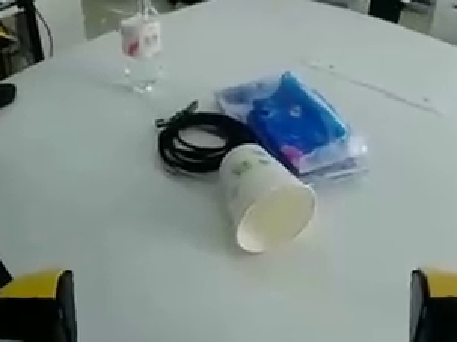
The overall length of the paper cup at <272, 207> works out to nine centimetres.
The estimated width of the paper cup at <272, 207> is six centimetres.
